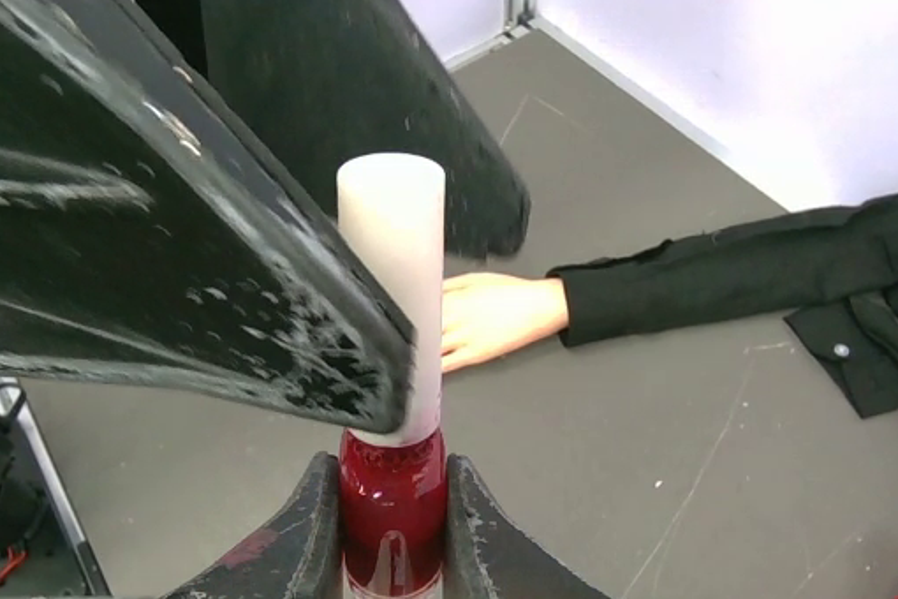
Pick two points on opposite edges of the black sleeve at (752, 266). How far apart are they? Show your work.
Actual size ~ 8.3 cm
Edge pixels: (743, 224), (763, 313)
Size in pixels = sqrt((763 - 743)**2 + (313 - 224)**2) = 91 px
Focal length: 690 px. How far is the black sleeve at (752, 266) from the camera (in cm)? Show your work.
Depth = focal length * actual size / size in pixels = 690 * 8.3 / 91 = 62.9 cm
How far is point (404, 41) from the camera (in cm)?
10.5
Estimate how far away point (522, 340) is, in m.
0.60
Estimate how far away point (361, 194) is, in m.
0.09
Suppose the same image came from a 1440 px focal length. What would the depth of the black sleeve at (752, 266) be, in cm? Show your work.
Depth = focal length * actual size / size in pixels = 1440 * 8.3 / 91 = 131.3 cm
